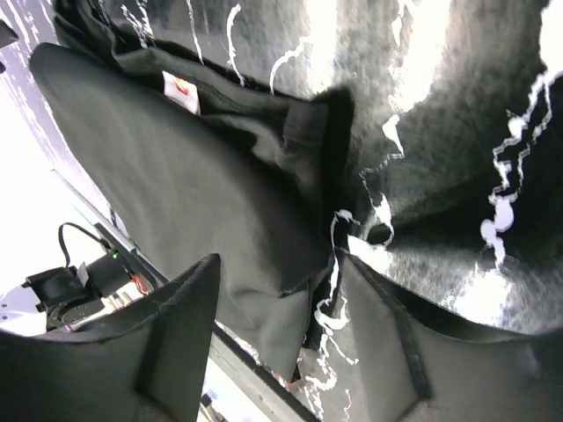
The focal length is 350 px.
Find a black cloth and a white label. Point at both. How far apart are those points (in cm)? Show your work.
Black cloth: pixel (192, 197), depth ~ 18.7 cm
White label: pixel (180, 91), depth ~ 18.6 cm
Difference in the image plane ~ 5.8 cm
Depth difference = 18.7 - 18.6 = 0.1 cm
Distance = sqrt(difference in the image plane**2 + depth difference**2) = sqrt(5.8**2 + 0.1**2) = 5.8 cm
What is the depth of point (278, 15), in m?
0.119
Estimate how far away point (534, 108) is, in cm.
8.2
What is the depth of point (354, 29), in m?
0.103
